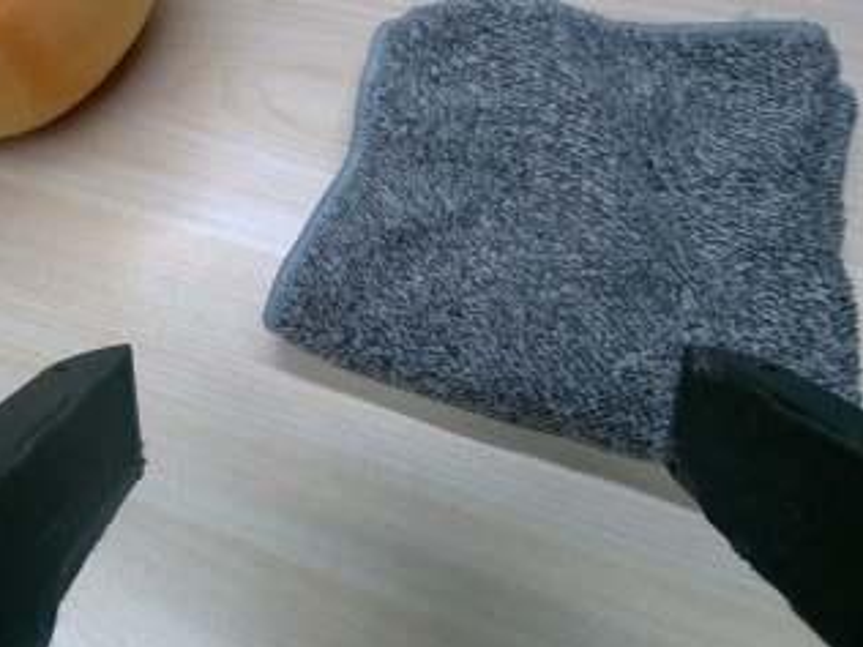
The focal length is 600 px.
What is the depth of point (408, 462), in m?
0.154
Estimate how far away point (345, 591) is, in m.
0.141
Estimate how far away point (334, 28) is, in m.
0.228
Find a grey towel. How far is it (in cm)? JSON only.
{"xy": [604, 206], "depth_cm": 15.5}
